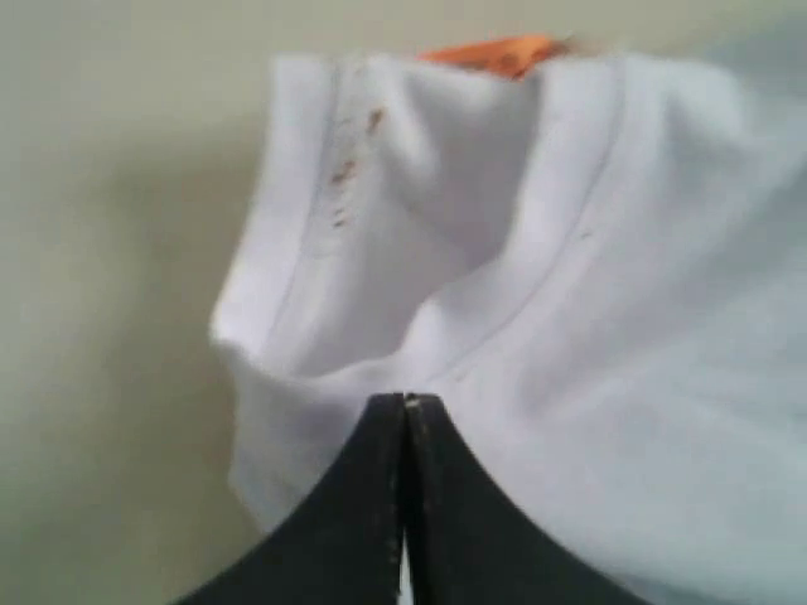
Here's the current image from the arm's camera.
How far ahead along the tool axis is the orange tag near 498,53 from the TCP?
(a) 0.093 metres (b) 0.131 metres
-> (a)
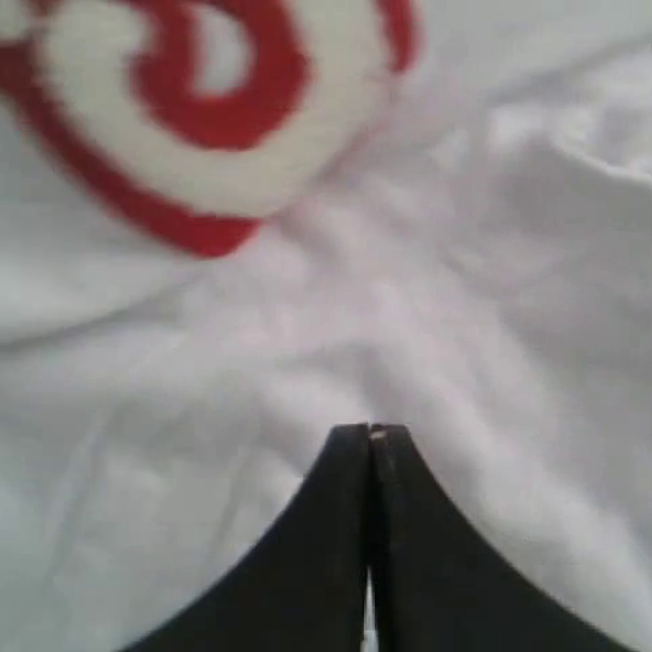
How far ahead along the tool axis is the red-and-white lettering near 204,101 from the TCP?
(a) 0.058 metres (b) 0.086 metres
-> (b)
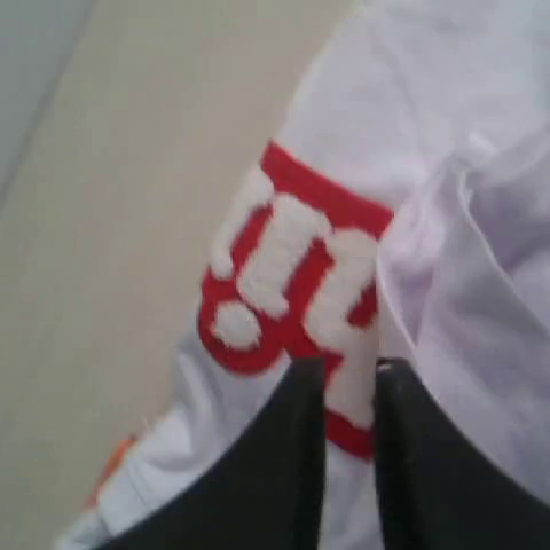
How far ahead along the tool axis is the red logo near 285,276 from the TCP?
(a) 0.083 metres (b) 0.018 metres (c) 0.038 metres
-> (a)
